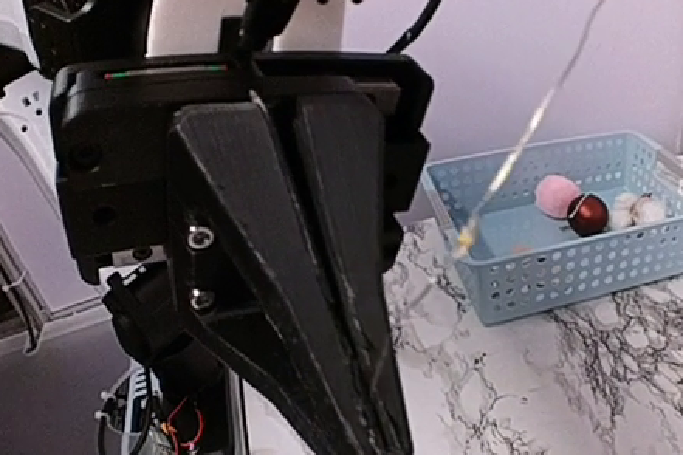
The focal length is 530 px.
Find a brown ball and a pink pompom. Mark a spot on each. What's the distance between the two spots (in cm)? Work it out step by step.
Brown ball: at (587, 214), depth ≈ 58.1 cm
Pink pompom: at (556, 191), depth ≈ 61.2 cm
Offset in the image plane ≈ 4.2 cm
Depth offset = 61.2 - 58.1 = 3.1 cm
Distance = sqrt(offset in the image plane^2 + depth offset^2) = sqrt(4.2^2 + 3.1^2) = 5.2 cm
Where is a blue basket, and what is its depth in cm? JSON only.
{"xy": [530, 265], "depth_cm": 47.0}
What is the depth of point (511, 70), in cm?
64.7
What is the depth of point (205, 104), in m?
0.100
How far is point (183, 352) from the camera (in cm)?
43.9
